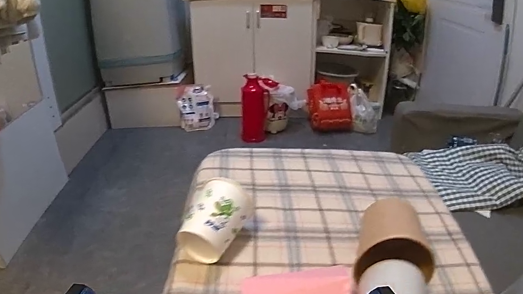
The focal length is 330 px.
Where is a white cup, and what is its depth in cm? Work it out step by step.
Pixel: (220, 209)
Edge pixels: (185, 254), (239, 184)
Size in the image = sqrt((239 - 185)**2 + (254 - 184)**2) = 88 px
Actual size ~ 10.3 cm
Depth = focal length * actual size / size in the image = 330 * 10.3 / 88 = 38.6 cm
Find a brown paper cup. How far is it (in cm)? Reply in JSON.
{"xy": [391, 231], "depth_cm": 28.6}
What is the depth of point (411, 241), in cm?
27.2
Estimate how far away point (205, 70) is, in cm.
182.7
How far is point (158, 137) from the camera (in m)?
1.821
